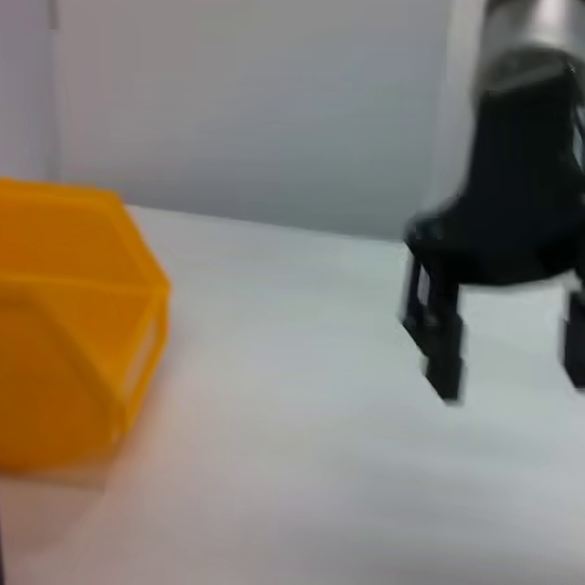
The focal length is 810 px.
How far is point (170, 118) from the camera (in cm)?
85.6
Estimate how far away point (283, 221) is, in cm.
91.8
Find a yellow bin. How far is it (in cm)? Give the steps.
Location: (8, 250)
Edge pixels: (48, 185), (48, 467)
Size in pixels = 467 - 185 = 282 px
Real size ~ 17.1 cm
Depth = focal length * real size / size in pixels = 810 * 17.1 / 282 = 49.1 cm
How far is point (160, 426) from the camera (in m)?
0.488
